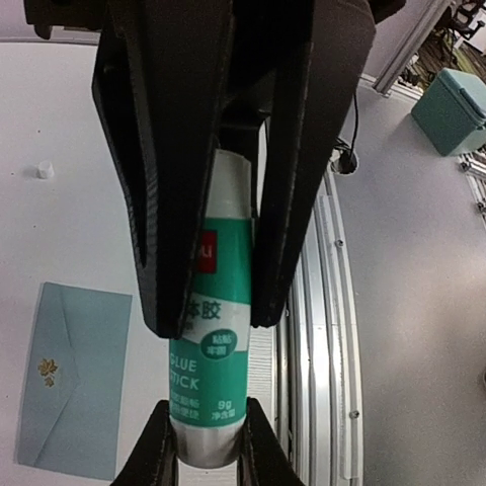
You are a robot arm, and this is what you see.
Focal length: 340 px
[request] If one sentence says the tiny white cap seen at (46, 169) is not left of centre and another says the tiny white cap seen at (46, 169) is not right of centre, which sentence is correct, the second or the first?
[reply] The second
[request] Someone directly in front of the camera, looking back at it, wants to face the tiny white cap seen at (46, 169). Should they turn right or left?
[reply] Right
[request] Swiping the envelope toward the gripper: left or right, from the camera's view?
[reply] Right
